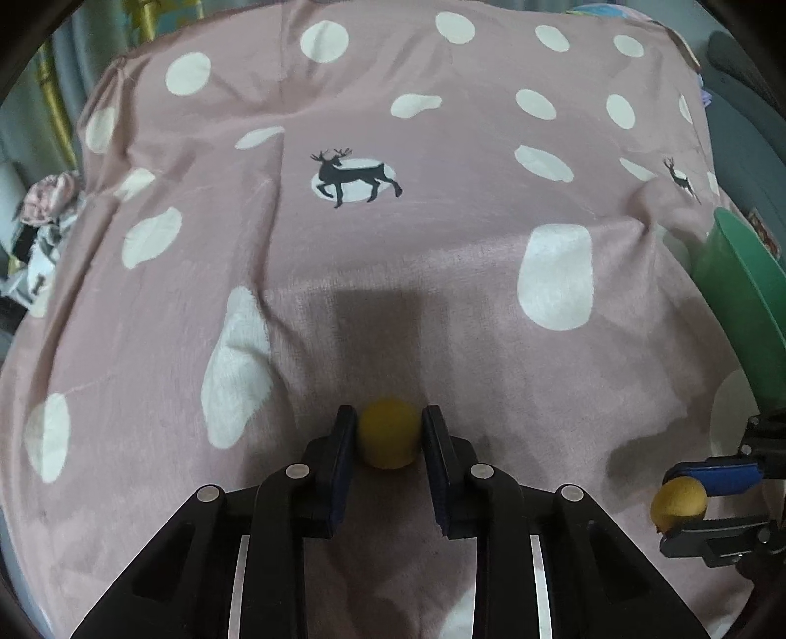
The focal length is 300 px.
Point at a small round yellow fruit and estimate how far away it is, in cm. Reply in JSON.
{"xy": [388, 426], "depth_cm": 10.5}
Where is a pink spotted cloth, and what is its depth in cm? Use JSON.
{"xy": [519, 291], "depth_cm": 15.2}
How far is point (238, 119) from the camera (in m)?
0.29
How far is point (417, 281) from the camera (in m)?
0.14
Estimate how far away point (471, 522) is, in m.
0.07
